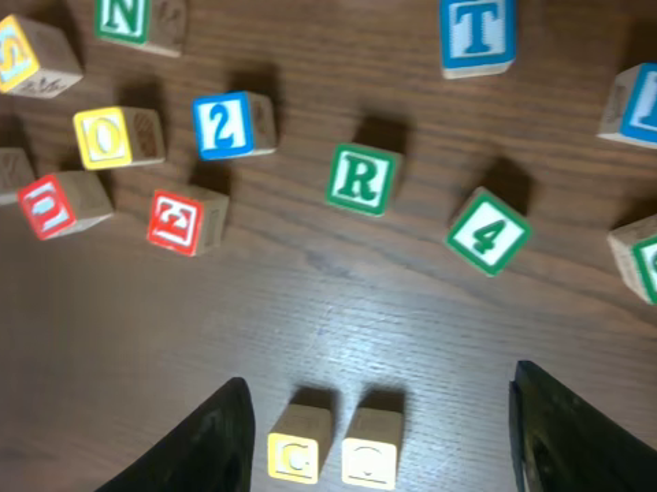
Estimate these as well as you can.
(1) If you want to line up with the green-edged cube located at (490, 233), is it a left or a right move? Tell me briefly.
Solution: right
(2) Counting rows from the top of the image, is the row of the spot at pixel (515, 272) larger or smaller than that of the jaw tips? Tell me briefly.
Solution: The row number is smaller for the spot at pixel (515, 272).
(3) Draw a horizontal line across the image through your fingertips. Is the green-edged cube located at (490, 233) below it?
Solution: No.
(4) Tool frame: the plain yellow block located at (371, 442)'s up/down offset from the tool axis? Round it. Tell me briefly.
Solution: 13 cm down in the tool frame.
